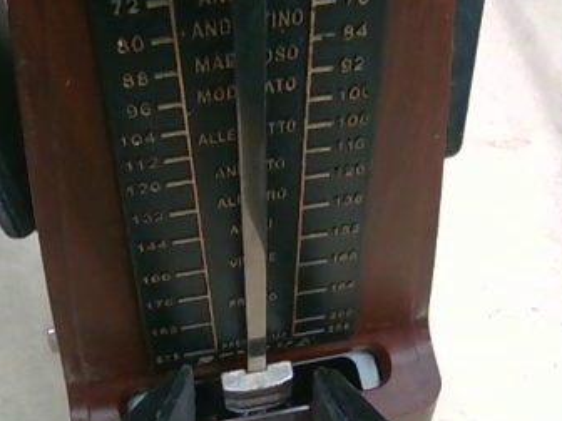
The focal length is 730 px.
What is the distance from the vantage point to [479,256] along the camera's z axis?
277mm

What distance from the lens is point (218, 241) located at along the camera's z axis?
11.7 centimetres

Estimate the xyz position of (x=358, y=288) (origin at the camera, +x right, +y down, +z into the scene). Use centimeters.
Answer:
(1.4, 1.4, 13.1)

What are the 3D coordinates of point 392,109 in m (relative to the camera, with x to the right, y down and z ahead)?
(0.016, -0.015, 0.108)

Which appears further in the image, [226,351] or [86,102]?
[226,351]

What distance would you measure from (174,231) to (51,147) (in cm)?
2.4

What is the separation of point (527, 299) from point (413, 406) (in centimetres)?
14.6

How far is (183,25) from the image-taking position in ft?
0.301

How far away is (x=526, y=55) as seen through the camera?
0.343 meters

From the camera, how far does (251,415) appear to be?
0.147 m

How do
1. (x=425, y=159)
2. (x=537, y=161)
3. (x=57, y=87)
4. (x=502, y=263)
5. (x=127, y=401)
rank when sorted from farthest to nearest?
(x=537, y=161) > (x=502, y=263) > (x=127, y=401) > (x=425, y=159) > (x=57, y=87)

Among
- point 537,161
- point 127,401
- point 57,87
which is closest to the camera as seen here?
point 57,87

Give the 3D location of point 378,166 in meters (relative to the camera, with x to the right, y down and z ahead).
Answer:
(0.015, -0.007, 0.114)

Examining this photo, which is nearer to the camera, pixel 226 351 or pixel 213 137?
pixel 213 137

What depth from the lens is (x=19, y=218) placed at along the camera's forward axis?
122 millimetres

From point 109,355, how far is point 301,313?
1.41 inches

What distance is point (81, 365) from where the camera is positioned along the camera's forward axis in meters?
0.132

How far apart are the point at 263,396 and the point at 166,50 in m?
0.077

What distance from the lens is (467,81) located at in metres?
0.115

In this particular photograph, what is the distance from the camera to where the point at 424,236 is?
0.128 metres

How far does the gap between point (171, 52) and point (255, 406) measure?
80 mm

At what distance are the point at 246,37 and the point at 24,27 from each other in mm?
28
